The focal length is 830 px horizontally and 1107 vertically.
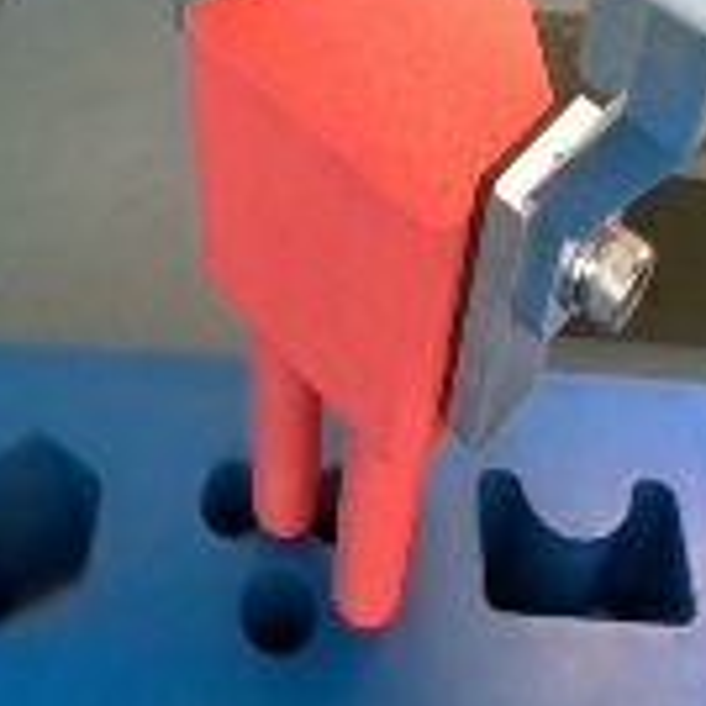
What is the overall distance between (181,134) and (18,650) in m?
0.22

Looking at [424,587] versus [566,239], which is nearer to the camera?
[566,239]

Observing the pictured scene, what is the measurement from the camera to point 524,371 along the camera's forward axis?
5.29 inches

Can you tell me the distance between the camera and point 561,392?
227 millimetres

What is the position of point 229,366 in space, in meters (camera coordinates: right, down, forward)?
(-0.034, 0.003, 0.228)

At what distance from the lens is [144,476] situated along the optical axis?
0.21m

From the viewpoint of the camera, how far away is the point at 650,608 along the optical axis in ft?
0.72

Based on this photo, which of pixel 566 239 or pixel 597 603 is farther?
pixel 597 603

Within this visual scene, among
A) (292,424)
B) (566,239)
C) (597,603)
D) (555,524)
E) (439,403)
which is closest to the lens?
(566,239)

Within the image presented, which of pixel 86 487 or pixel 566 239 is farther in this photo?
pixel 86 487

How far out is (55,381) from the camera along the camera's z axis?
223 millimetres

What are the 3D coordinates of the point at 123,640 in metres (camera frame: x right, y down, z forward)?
(-0.053, 0.050, 0.184)

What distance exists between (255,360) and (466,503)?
0.07 m

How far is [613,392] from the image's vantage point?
0.23 meters

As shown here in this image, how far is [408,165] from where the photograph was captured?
120mm

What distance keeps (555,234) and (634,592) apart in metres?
0.14

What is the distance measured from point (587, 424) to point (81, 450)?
0.13m

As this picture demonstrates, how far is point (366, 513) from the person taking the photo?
0.550 feet

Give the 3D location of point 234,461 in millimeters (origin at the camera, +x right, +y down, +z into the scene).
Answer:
(-31, 21, 212)

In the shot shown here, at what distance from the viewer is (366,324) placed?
5.16 inches

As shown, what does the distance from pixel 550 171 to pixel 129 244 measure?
0.24 meters

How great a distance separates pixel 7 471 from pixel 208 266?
0.310 feet

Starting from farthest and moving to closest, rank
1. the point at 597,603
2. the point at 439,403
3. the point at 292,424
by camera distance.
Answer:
the point at 597,603 > the point at 292,424 > the point at 439,403
